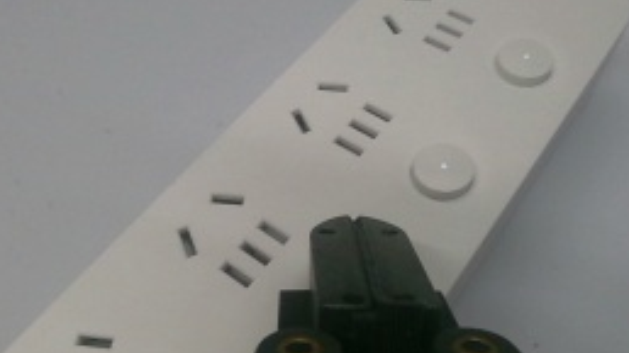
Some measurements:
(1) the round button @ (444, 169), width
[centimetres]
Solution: around 1.4 centimetres
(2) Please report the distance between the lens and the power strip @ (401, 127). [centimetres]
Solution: around 13.1 centimetres
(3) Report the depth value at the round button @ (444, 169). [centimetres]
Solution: around 12.2 centimetres
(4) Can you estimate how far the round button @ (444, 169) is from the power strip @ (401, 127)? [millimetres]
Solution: around 17 millimetres
